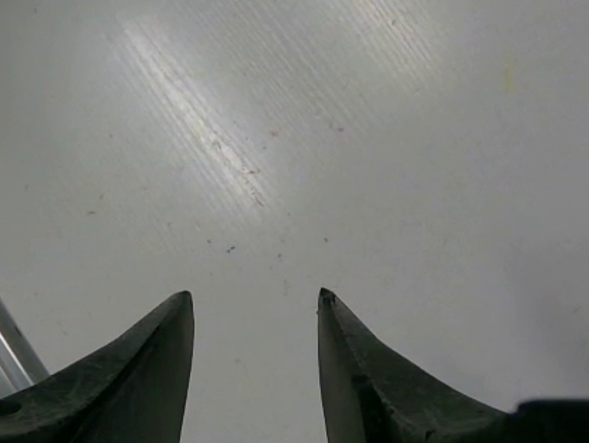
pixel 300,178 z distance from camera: 347mm
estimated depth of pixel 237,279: 363mm
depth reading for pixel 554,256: 311mm
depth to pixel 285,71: 344mm
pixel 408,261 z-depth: 333mm
